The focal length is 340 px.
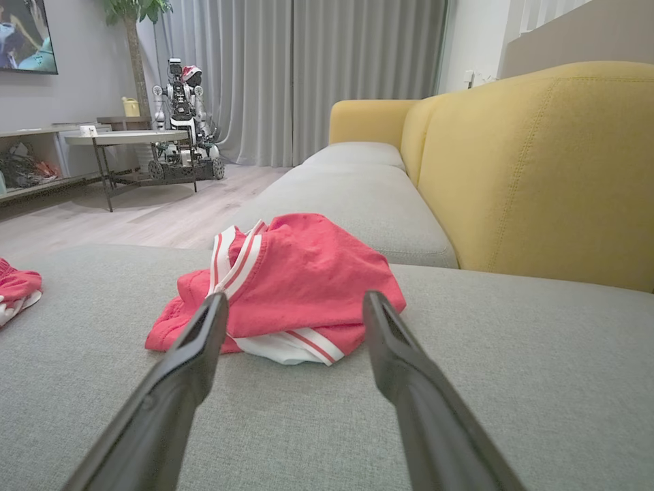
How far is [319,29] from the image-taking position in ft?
11.443

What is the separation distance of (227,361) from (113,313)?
0.547ft

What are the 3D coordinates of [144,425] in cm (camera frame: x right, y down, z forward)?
(-3.5, 3.5, 5.9)

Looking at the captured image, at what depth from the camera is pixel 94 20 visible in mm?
2783

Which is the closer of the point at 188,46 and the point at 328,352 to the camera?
the point at 328,352

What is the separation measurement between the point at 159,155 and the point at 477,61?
2579mm

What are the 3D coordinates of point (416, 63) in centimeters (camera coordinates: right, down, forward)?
(85.3, -175.6, 348.7)

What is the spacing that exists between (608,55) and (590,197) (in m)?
0.565

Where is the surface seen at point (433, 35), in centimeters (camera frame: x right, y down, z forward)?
(98.5, -195.4, 339.1)

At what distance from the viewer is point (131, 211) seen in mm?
2103

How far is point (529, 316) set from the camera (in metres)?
0.398

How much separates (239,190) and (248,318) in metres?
2.597

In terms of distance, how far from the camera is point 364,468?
0.715 feet

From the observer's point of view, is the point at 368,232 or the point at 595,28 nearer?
the point at 368,232

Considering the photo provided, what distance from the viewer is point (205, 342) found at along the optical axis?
0.082 m

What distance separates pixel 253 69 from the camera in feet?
12.068

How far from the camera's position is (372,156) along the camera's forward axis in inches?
77.55

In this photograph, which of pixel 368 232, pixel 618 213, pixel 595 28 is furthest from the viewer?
pixel 595 28

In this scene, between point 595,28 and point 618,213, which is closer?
point 618,213

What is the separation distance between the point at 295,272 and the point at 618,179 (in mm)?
556

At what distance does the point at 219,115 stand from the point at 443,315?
13.379 feet

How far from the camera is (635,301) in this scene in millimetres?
475

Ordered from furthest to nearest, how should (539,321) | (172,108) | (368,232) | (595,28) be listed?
(172,108) > (595,28) > (368,232) > (539,321)
